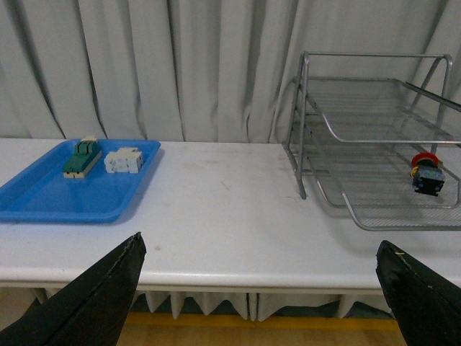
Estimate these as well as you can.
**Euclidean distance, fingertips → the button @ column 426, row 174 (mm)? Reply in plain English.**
Measured from the fingertips, the button @ column 426, row 174 is 438 mm away.

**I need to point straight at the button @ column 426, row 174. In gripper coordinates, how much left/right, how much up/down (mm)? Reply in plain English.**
The in-plane displacement from the gripper axis to the button @ column 426, row 174 amounts to 288 mm to the right and 142 mm down.

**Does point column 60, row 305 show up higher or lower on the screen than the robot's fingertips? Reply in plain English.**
In the photo, point column 60, row 305 appears lower than the robot's fingertips.

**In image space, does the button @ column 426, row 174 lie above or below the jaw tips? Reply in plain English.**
In the photo, the button @ column 426, row 174 is above the jaw tips.

